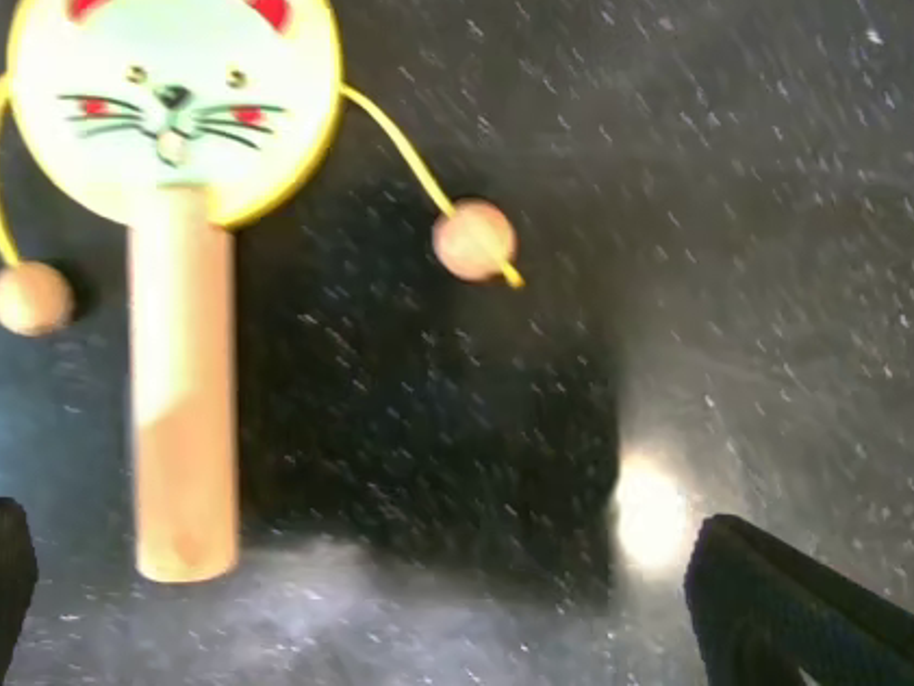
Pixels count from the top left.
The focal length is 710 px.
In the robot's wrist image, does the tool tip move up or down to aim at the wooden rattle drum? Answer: Direction: up.
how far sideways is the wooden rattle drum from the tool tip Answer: Probably 2.9 cm left.
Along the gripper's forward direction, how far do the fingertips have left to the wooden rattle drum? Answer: Looks like 3.5 cm.
